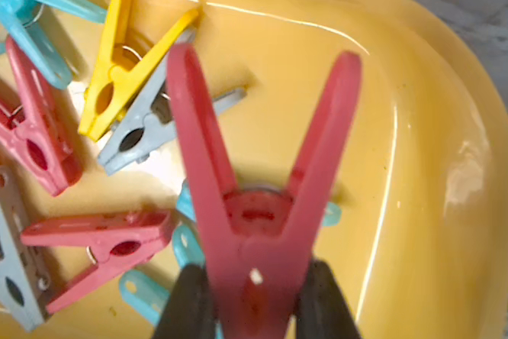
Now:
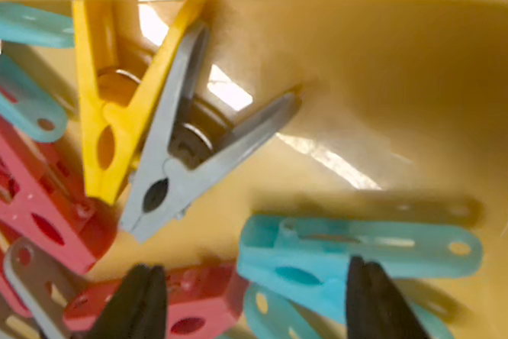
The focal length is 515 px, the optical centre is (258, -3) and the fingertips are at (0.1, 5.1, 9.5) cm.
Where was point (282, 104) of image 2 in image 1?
[232, 95]
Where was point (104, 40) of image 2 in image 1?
[120, 26]
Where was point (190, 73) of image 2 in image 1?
[177, 60]
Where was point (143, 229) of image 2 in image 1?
[114, 164]
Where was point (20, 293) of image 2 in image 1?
out of view
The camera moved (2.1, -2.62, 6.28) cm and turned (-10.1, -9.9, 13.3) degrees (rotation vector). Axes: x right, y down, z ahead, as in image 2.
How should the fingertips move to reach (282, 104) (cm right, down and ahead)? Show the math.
Match in image 1: (232, 95)
Lens distortion: small
Without the rotation = (232, 95) rotated by (10.1, 9.9, -13.3) degrees = (333, -3)
Shift in y = -3 − 104 = -107 px
Pixels from centre = -3 − (-3) = 0 px
Depth = (focal length × move down − pixels from centre × move ahead) ÷ shift = (515 × (-2.62) − 0 × 6.28) ÷ (-107) = (-1349.3 − 0) ÷ (-107) = -1349.3 ÷ (-107) = 12.6 cm
Right of the camera ≈ 0.6 cm
Down from the camera ≈ 2.4 cm
From the fingertips = (right, down, depth) − fingertips = (0.6, 2.4, 12.6) − (0.1, 5.1, 9.5) = (0.5, -2.7, 3.1) cm
Between the fingers? no
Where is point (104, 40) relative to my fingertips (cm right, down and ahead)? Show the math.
Match in image 1: (120, 26)
Lens distortion: small
Without the rotation = (120, 26) rotated by (10.1, 9.9, -13.3) degrees = (211, -44)
Shift in x = 211 − 104 = 107 px
Pixels from centre = 211 − 258 = -47 px
Depth = (focal length × move right − pixels from centre × move ahead) ÷ shift = (515 × 2.1 − (-47) × 6.28) ÷ 107 = (1081.5 − (-295.16)) ÷ 107 = 1376.66 ÷ 107 = 12.9 cm
Right of the camera = (x − centre x) × depth ÷ focal length = (104 − 258) × 12.9 ÷ 515 = -3.9 cm
Down from the camera = (y − centre y) × depth ÷ focal length = (40 − (-3)) × 12.9 ÷ 515 = 1.1 cm
From the fingertips = (right, down, depth) − fingertips = (-3.9, 1.1, 12.9) − (0.1, 5.1, 9.5) = (-4.0, -4.0, 3.4) cm
Between the fingers? no
